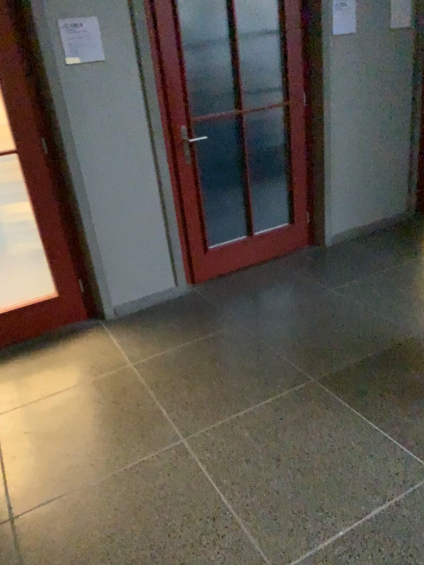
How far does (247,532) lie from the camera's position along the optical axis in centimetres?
154

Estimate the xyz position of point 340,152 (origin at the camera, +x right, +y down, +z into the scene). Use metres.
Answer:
(0.99, -0.95, 3.61)

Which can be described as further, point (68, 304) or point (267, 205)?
point (267, 205)

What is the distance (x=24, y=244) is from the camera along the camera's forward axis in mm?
2762

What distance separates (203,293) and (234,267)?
411 millimetres

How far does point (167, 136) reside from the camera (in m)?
2.96

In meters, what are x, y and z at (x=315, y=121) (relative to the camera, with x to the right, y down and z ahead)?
(0.76, -1.12, 3.41)

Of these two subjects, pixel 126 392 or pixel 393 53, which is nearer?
pixel 126 392

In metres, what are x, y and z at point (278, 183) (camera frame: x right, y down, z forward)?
(0.54, -0.75, 3.78)

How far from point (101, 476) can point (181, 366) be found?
0.76m

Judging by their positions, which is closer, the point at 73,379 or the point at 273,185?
the point at 73,379

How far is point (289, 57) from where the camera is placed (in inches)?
126

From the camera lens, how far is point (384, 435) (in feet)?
6.08

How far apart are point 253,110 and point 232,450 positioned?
2338mm

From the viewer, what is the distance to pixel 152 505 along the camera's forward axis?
1677mm

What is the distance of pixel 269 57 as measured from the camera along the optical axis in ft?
10.5

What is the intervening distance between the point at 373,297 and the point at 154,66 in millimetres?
1902

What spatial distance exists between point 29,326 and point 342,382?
188 centimetres

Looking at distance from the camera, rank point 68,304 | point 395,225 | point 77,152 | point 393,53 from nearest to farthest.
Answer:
point 77,152 < point 68,304 < point 393,53 < point 395,225

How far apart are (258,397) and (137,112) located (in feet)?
5.75

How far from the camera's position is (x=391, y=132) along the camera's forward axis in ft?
12.5

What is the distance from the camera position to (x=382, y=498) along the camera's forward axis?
158cm

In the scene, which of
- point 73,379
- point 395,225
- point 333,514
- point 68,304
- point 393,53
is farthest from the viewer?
point 395,225
